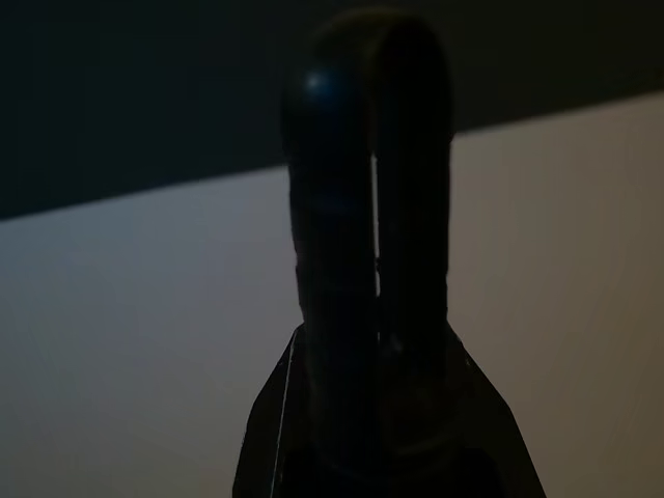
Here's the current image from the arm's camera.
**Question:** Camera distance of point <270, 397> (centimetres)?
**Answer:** 7.3 cm

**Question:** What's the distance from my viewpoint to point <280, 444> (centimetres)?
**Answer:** 6.4 cm

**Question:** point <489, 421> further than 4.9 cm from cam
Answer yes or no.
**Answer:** yes

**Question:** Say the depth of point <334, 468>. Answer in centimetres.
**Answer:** 6.3 cm

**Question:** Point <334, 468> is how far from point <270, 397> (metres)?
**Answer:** 0.017 m

